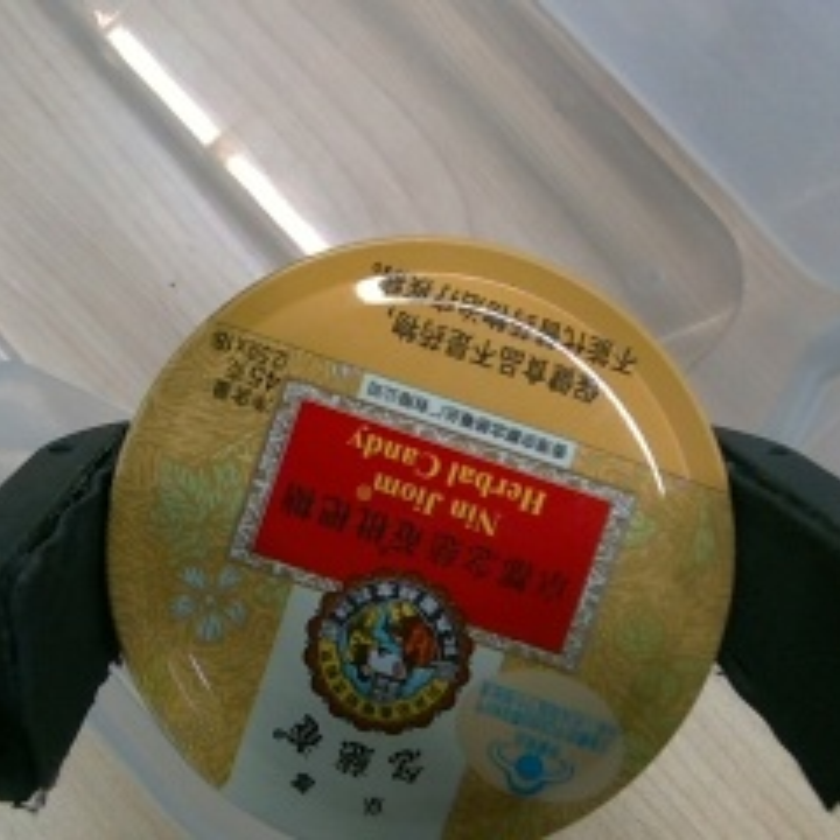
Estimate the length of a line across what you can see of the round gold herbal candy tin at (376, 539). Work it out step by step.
True size ≈ 6.5 cm
Endpoints: (110, 539), (729, 539)
Size in the image = 729 - 110 = 619 px
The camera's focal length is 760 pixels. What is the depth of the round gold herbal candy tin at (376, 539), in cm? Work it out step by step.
Depth = focal length * true size / size in the image = 760 * 6.5 / 619 = 8.0 cm
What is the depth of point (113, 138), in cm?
21.9
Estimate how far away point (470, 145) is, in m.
0.219
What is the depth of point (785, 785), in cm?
20.2
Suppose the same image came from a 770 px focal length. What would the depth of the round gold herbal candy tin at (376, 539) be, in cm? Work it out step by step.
Depth = focal length * true size / size in the image = 770 * 6.5 / 619 = 8.1 cm
